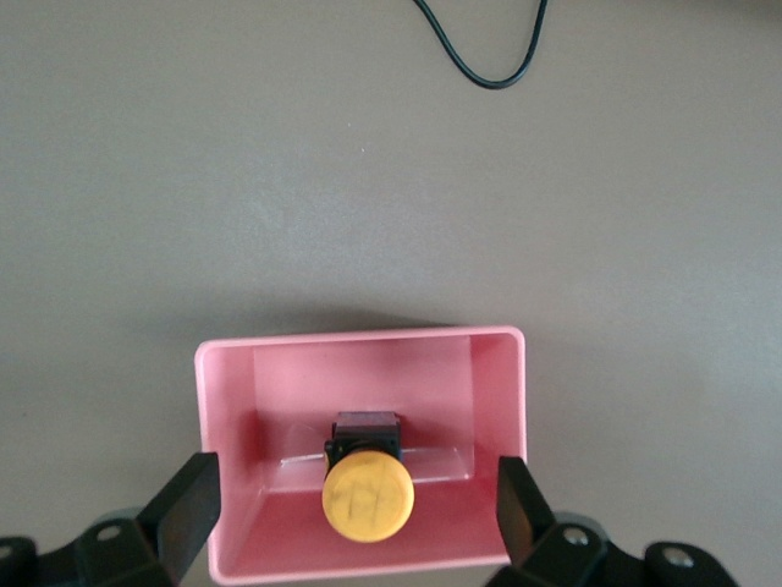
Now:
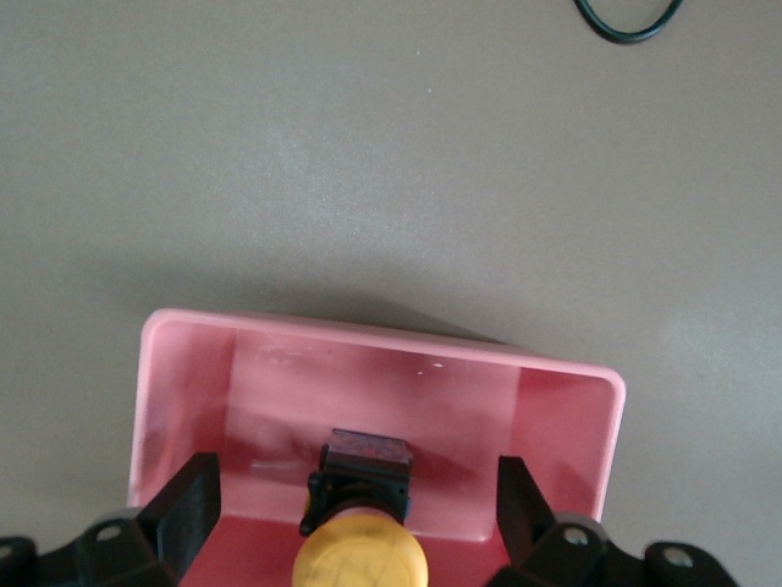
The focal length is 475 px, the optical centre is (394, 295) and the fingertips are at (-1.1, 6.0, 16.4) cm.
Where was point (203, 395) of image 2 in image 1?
[239, 400]
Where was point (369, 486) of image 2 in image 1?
[368, 441]
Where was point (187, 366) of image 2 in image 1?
[225, 379]
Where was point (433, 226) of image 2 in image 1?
[384, 249]
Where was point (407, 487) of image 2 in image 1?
[397, 439]
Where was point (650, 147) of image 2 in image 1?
[534, 159]
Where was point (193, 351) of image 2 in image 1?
[228, 368]
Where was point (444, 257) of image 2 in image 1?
[397, 269]
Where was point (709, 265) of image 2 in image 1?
[598, 239]
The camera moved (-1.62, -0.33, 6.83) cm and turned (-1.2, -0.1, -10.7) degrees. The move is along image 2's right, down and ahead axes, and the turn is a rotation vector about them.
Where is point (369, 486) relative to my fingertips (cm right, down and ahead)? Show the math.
In image 1: (368, 441)
Lens distortion: small
With the camera's turn undone = (368, 441) rotated by (1.2, 0.1, 10.7) degrees = (343, 423)
Parallax in y = 423 - 486 = -63 px
Pixels from centre = 423 - 295 = 128 px
Depth = (focal length * move down - pixels from centre * move ahead) / parallax = (475 * (-0.33) - 128 * 6.83) / (-63) = (-156.75 - 874.24) / (-63) = -1030.99 / (-63) = 16.4 cm
Right of the camera = (x - centre x) * depth / focal length = (369 - 394) * 16.4 / 475 = -0.9 cm
Down from the camera = (y - centre y) * depth / focal length = (486 - 295) * 16.4 / 475 = 6.6 cm
Offset = (right, down, depth) - fingertips = (-0.9, 6.6, 16.4) - (-1.1, 6.0, 16.4) = (0.2, 0.6, 0.0) cm
Is that point where the fingertips would close? yes
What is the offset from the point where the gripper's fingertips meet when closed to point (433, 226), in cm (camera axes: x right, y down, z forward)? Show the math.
In image 1: (384, 249)
Lens distortion: small
With the camera's turn undone = (384, 249) rotated by (1.2, 0.1, 10.7) degrees = (394, 238)
Parallax in x = 394 - 433 = -39 px
Pixels from centre = 394 - 394 = 0 px
Depth = (focal length * move right - pixels from centre * move ahead) / parallax = (475 * (-1.62) - 0 * 6.83) / (-39) = (-769.5 - 0) / (-39) = -769.5 / (-39) = 19.7 cm
Right of the camera = (x - centre x) * depth / focal length = (433 - 394) * 19.7 / 475 = 1.6 cm
Down from the camera = (y - centre y) * depth / focal length = (226 - 295) * 19.7 / 475 = -2.9 cm
Offset = (right, down, depth) - fingertips = (1.6, -2.9, 19.7) - (-1.1, 6.0, 16.4) = (2.7, -8.9, 3.3) cm
Is that point where the fingertips would close? no
